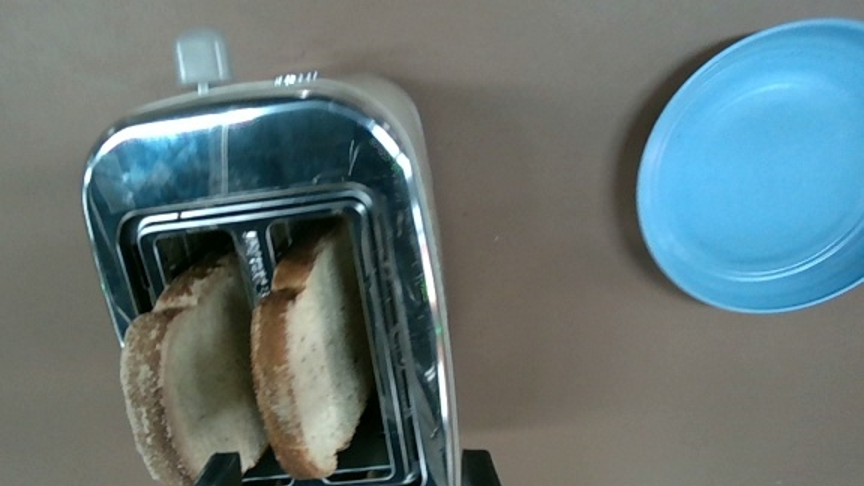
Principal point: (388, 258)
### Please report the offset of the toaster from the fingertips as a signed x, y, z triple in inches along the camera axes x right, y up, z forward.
-2.4, 3.9, 3.0

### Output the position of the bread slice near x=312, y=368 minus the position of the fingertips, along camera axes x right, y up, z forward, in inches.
-0.9, 0.6, 3.2

